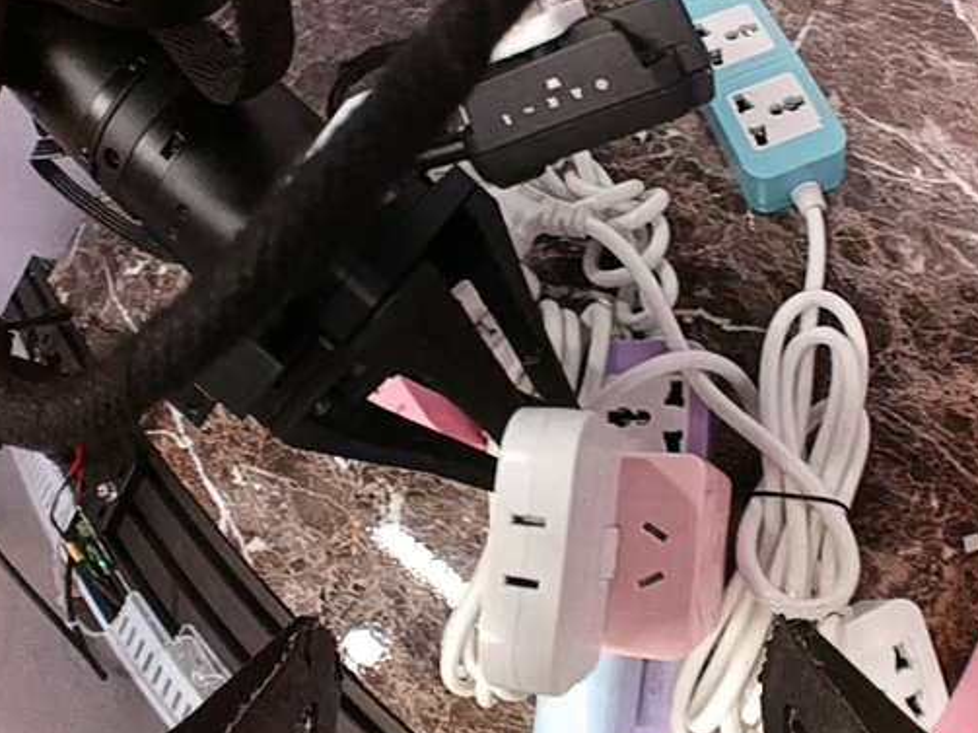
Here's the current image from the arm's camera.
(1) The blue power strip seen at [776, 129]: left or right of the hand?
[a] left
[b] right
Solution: [b]
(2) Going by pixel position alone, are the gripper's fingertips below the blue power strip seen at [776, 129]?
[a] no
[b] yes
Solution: [b]
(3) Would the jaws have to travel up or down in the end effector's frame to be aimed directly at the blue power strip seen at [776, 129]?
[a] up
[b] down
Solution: [a]
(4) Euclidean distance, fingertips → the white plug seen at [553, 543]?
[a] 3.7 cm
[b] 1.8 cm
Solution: [a]
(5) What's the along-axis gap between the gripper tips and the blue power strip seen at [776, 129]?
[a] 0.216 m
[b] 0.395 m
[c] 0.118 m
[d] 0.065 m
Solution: [a]
